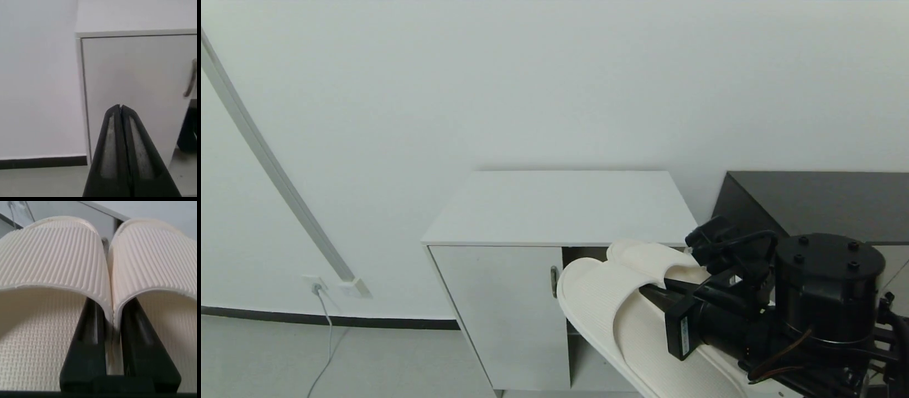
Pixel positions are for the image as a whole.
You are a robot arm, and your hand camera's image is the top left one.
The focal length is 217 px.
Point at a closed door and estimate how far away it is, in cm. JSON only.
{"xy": [137, 86], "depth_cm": 52.9}
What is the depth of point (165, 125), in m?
0.633
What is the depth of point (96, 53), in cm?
46.1
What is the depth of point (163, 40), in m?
0.456
